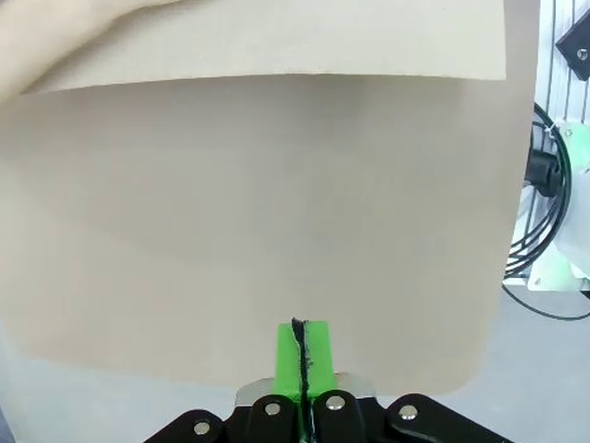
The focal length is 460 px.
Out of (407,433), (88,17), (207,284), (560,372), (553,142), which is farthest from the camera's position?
(560,372)

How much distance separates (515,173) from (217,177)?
282 mm

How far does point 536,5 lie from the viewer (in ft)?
1.127

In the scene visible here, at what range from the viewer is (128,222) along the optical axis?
1.442 feet

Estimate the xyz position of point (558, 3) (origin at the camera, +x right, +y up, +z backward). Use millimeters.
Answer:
(335, 272, -464)

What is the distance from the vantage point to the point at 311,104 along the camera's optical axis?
390 mm

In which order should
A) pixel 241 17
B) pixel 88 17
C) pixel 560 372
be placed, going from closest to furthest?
pixel 88 17 < pixel 241 17 < pixel 560 372

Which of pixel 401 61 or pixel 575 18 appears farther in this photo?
pixel 575 18

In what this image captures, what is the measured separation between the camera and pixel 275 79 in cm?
38.3

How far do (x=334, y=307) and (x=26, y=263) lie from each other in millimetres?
352

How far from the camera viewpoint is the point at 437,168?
40.4 cm

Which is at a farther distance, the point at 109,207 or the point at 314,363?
the point at 109,207

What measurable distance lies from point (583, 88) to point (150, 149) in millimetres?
528

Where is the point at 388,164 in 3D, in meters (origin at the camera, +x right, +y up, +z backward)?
(0.085, 0.051, -0.406)

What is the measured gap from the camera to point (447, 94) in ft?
1.246

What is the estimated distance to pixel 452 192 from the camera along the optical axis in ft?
1.351

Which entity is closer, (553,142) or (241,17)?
(241,17)

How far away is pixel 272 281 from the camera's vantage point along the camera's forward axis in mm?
455

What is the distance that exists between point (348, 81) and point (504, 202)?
0.619 feet

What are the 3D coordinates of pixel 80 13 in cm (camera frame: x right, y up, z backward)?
(-12.0, 11.8, -22.1)

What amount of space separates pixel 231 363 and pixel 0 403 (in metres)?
1.977

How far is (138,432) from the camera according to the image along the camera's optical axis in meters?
1.734
